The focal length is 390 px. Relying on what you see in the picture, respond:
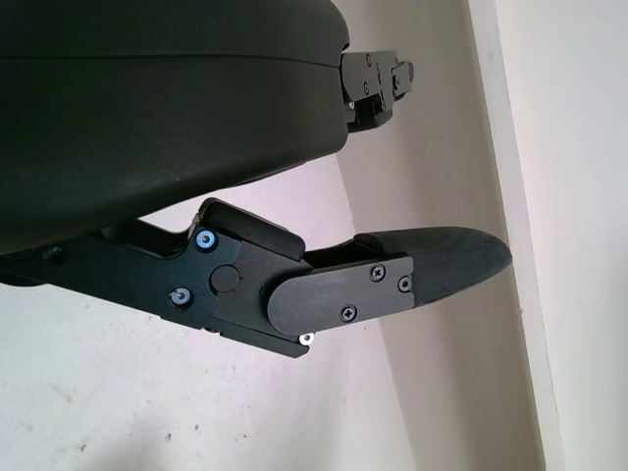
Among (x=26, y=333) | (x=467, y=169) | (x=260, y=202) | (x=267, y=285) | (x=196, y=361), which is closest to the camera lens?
(x=267, y=285)

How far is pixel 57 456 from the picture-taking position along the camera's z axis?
17.5 cm

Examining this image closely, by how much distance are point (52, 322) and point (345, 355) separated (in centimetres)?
38.5

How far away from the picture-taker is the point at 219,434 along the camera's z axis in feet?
0.895

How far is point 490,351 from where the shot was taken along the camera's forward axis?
24.03 inches

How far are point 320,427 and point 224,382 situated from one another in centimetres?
17.5

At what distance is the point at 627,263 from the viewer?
486 millimetres

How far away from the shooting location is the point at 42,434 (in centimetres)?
17.1

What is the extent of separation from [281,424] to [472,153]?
41.3 centimetres

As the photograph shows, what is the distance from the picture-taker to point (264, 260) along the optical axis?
8.2 cm

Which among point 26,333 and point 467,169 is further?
point 467,169

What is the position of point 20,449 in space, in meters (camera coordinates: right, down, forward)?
(-0.125, 0.093, 0.163)

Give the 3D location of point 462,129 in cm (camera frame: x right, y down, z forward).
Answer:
(20.1, -13.9, 51.7)

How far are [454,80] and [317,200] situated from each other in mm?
239

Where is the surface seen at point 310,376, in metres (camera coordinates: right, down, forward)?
(-0.003, 0.155, 0.412)

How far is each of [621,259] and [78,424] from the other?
0.594 metres

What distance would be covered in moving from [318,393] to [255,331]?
0.372 m

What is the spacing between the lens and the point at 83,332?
7.76 inches

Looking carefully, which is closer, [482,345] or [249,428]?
[249,428]

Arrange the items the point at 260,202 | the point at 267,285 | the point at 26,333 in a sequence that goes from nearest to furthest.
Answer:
the point at 267,285
the point at 26,333
the point at 260,202

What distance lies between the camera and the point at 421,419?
2.372 feet

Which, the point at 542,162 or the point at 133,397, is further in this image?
the point at 542,162

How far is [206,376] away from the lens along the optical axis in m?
0.272
